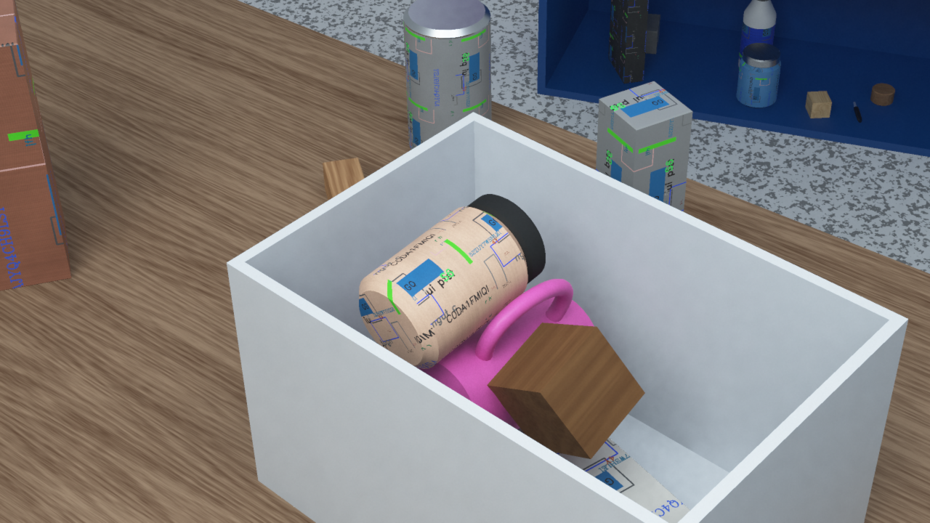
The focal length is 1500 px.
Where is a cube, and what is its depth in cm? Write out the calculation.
Pixel: (567, 388)
Edge pixels: (521, 345), (615, 429)
Apparent size = sqrt((615 - 521)**2 + (429 - 345)**2) = 126 px
Physical size ~ 7.0 cm
Depth = focal length * physical size / apparent size = 1500 * 7.0 / 126 = 83.3 cm
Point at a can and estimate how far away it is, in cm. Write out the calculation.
Pixel: (446, 65)
Edge pixels: (405, 74), (490, 74)
Apparent size = 490 - 405 = 85 px
Physical size ~ 6.5 cm
Depth = focal length * physical size / apparent size = 1500 * 6.5 / 85 = 114.7 cm
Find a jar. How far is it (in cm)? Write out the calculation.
Pixel: (451, 280)
Edge pixels: (420, 236), (485, 323)
Apparent size = sqrt((485 - 420)**2 + (323 - 236)**2) = 109 px
Physical size ~ 5.9 cm
Depth = focal length * physical size / apparent size = 1500 * 5.9 / 109 = 81.2 cm
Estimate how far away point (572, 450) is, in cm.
80.9
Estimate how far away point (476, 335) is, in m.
0.85
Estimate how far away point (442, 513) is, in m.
0.78
